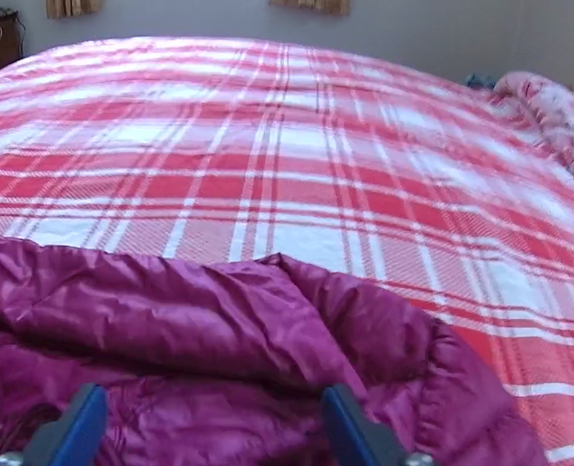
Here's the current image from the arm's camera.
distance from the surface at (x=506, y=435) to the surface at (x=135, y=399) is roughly 0.138 metres
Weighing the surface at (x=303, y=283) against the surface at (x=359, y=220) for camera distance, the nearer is the surface at (x=303, y=283).
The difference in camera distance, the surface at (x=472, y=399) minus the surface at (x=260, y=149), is -0.196 metres.
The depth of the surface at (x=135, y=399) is 0.111 metres.
